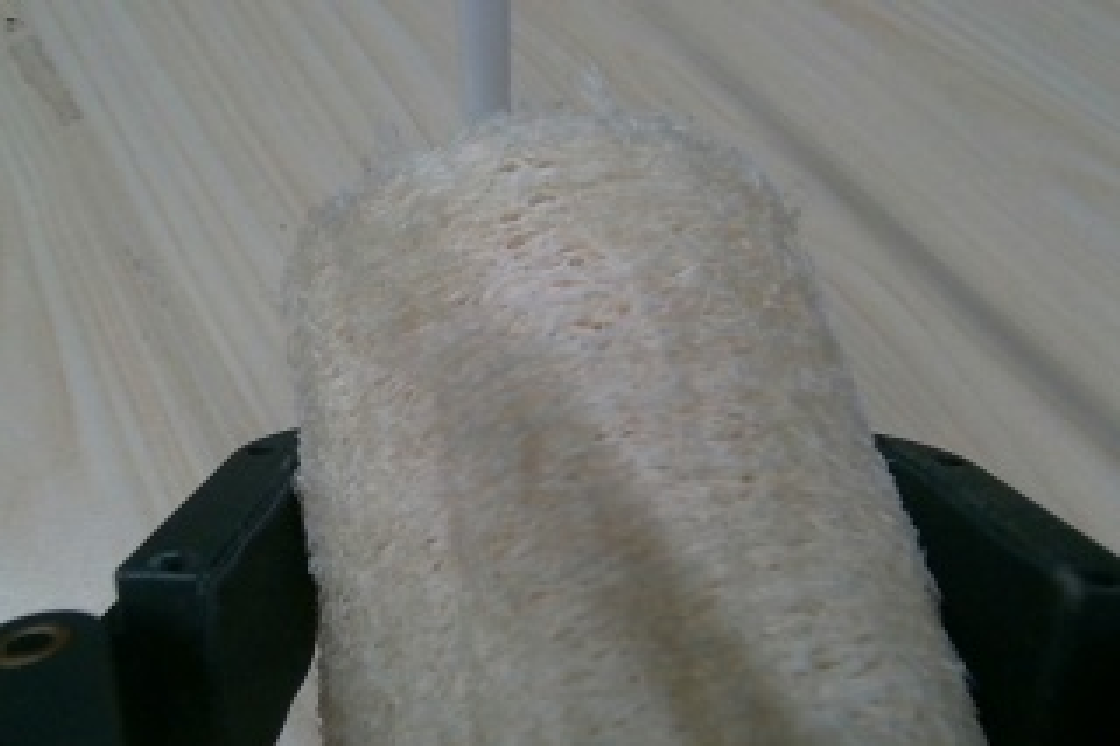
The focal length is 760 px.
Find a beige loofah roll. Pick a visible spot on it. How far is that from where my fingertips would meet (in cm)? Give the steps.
Where the fingertips would meet: at (576, 478), depth ≈ 11.2 cm
Beige loofah roll: at (638, 656), depth ≈ 5.7 cm
Forward = object depth - fingertip depth = 5.7 - 11.2 = -5.5 cm
Right of the fingertips ≈ 0.0 cm
Down from the fingertips ≈ 0.9 cm
Straight-line distance = sqrt(forward^2 + right^2 + down^2) = sqrt((-5.5)^2 + 0.0^2 + 0.9^2) = 5.6 cm
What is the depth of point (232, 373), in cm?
16.3
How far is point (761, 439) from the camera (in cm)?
6.4
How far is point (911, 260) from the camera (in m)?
0.180
